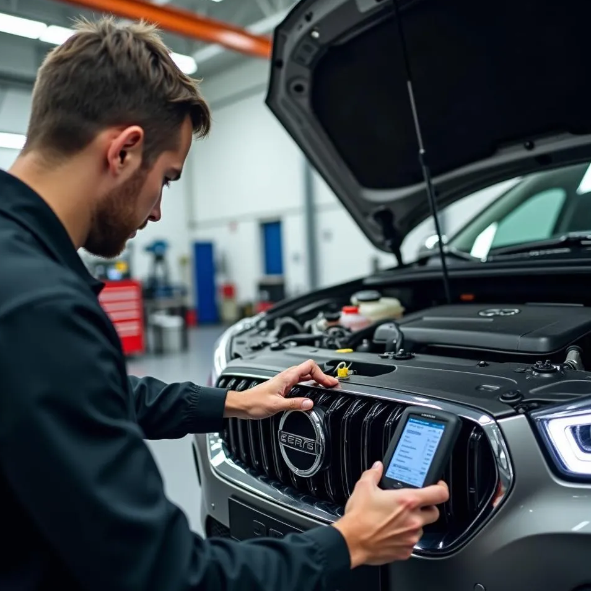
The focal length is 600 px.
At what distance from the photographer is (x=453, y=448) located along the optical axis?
104 centimetres

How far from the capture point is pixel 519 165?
209 cm

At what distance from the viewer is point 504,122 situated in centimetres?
199

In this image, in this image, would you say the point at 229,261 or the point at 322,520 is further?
the point at 229,261

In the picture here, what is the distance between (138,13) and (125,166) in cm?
620

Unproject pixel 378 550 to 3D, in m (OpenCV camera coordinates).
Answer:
(0.12, 0.36, 0.85)

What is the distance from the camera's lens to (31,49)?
6.09 meters

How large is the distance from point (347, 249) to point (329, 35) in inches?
290

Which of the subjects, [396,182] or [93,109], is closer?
[93,109]

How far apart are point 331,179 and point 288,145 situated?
26.6 ft

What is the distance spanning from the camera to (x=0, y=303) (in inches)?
26.6

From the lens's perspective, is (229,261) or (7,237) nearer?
(7,237)

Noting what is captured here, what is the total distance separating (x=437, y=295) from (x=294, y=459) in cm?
102

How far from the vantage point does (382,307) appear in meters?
1.97

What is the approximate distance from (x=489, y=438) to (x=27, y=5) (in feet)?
22.2

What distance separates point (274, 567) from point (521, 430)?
47 centimetres

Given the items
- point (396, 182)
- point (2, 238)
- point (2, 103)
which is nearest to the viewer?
point (2, 238)

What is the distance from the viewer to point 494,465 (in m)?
1.00

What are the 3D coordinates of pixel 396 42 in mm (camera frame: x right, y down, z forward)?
(317, -797, 1885)

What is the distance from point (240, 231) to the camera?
11.5 metres

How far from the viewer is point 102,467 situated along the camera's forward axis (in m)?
0.68

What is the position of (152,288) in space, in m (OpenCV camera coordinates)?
(-2.30, -0.11, 9.54)

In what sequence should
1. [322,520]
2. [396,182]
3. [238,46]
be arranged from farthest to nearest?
[238,46] > [396,182] > [322,520]
